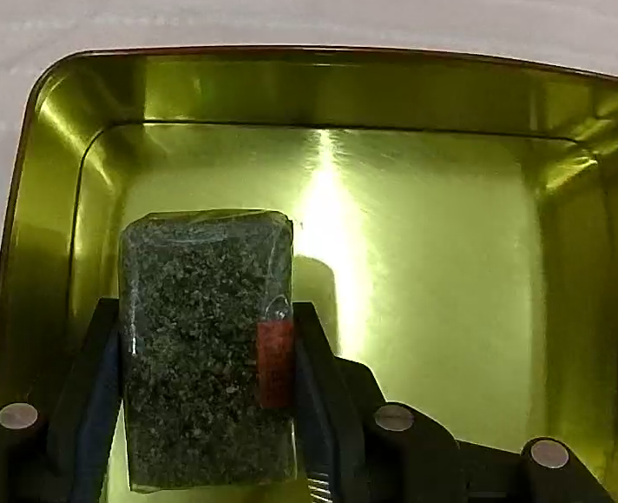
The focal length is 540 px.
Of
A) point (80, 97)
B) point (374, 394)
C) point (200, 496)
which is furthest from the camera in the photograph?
point (200, 496)

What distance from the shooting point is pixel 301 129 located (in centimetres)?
16.1

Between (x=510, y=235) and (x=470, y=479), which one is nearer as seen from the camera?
(x=470, y=479)

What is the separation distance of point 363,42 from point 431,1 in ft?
0.11

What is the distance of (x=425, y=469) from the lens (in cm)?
7.4

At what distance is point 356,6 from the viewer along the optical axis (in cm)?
17.2

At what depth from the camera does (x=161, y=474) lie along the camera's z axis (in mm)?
104

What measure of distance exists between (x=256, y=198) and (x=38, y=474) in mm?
106

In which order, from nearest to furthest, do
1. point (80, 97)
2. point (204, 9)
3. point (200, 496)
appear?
point (80, 97)
point (200, 496)
point (204, 9)

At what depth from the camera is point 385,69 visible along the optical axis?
121mm

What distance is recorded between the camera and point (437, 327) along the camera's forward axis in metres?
0.16

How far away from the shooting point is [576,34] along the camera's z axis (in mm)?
179

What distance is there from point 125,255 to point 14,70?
10.2 cm

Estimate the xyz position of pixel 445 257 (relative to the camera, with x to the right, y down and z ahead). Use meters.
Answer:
(0.042, 0.003, 0.161)

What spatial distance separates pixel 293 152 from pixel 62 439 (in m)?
0.11

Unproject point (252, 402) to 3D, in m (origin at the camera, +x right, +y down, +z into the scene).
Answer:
(-0.011, 0.031, 0.108)

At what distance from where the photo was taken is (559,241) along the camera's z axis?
0.17 metres

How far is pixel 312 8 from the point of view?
0.558 ft

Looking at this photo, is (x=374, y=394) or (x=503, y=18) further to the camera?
(x=503, y=18)

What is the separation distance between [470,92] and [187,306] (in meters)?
0.09

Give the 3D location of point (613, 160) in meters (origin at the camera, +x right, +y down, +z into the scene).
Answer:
(0.105, -0.026, 0.159)

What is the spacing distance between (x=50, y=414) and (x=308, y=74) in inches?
3.67

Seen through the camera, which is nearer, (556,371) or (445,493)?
(445,493)
